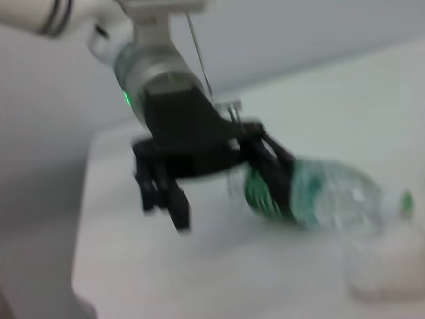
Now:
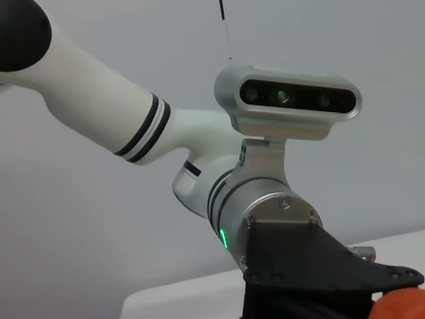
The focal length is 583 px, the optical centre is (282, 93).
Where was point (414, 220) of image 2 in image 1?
[346, 46]
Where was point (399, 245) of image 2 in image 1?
[331, 70]
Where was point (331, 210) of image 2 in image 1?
[270, 44]
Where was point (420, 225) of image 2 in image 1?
[351, 50]
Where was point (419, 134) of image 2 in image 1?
out of view
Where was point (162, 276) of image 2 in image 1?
[122, 117]
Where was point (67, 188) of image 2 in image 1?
[14, 48]
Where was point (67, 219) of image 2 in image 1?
[21, 77]
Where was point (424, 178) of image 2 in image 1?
[353, 7]
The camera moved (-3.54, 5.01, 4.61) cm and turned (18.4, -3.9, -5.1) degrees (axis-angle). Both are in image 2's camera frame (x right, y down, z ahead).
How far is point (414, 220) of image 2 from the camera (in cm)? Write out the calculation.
Match in image 1: (346, 46)
Lens distortion: small
Without the rotation = (346, 46) rotated by (-18.4, 3.9, 5.1) degrees = (385, 244)
Disparity in x = 385 − 414 = -29 px
Pixels from centre = 385 − 282 = 103 px
Depth = (focal length × move right − pixels from centre × move ahead) / disparity = (583 × (-3.54) − 103 × 4.61) / (-29) = (-2063.82 − 474.83) / (-29) = -2538.65 / (-29) = 87.5 cm
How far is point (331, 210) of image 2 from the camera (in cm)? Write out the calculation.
Match in image 1: (270, 44)
Lens distortion: small
Without the rotation = (270, 44) rotated by (-18.4, 3.9, 5.1) degrees = (306, 235)
Disparity in x = 306 − 331 = -25 px
Pixels from centre = 306 − 282 = 24 px
Depth = (focal length × move right − pixels from centre × move ahead) / disparity = (583 × (-3.54) − 24 × 4.61) / (-25) = (-2063.82 − 110.64) / (-25) = -2174.46 / (-25) = 87.0 cm
